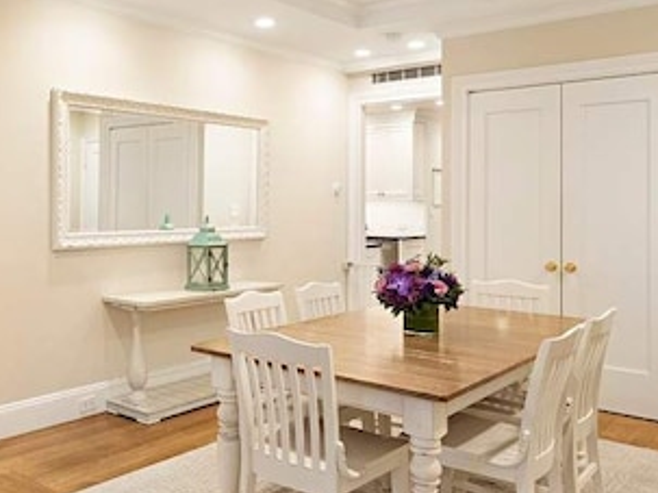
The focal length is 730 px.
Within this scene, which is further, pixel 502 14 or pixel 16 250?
pixel 502 14

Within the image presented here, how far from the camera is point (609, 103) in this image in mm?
4839

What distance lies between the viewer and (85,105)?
4210 millimetres

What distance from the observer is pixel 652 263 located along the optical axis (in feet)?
15.7

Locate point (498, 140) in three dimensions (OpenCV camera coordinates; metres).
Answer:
(1.11, -0.73, 5.20)

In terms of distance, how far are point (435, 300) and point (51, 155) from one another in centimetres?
237

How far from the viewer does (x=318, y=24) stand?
16.9ft

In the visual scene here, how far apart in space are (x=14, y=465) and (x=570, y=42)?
416 centimetres

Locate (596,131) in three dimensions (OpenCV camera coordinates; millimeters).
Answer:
(1617, -731, 4885)

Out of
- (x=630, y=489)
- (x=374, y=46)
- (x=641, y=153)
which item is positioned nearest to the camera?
(x=630, y=489)

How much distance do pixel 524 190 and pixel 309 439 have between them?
3.13m

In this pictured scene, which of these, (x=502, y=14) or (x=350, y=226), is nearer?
(x=502, y=14)

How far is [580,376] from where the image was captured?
117 inches

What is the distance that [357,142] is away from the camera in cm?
665

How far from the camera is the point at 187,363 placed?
5061 millimetres

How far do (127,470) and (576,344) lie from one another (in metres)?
2.14

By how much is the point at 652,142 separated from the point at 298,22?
2318mm

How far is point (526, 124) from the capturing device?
16.7 feet

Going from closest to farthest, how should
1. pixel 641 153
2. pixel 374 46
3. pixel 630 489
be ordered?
pixel 630 489
pixel 641 153
pixel 374 46

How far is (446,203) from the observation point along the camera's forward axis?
543 cm

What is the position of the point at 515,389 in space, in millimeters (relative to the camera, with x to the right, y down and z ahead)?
(800, 630, 3508)

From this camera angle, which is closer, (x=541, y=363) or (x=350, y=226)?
(x=541, y=363)

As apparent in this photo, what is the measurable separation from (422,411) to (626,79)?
322cm
